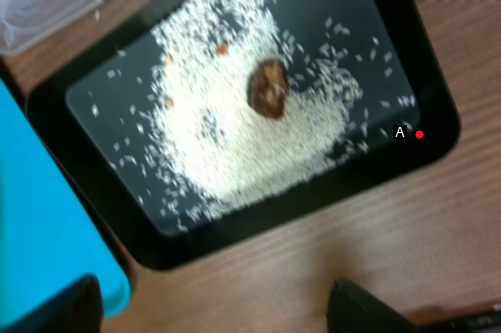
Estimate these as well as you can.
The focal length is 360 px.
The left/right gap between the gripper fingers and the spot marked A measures 15.5 cm to the right.
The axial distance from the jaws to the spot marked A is 18.2 cm.
